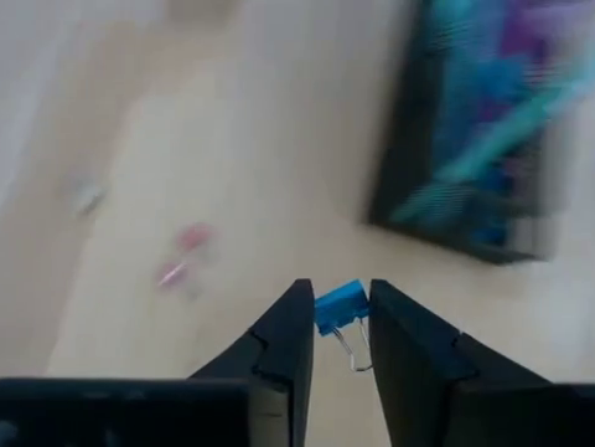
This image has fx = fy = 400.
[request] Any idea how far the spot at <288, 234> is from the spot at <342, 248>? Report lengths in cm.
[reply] approximately 3.5 centimeters
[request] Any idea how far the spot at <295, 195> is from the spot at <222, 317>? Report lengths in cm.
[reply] approximately 8.5 centimeters
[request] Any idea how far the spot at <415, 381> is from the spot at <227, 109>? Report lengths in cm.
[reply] approximately 22.1 centimeters
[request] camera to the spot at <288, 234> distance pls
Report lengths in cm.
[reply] approximately 24.6 centimeters
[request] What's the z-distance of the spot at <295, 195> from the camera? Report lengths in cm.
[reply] approximately 25.2 centimeters
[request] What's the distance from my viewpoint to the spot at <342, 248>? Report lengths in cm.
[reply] approximately 25.0 centimeters
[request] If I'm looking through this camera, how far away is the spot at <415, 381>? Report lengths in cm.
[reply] approximately 6.7 centimeters
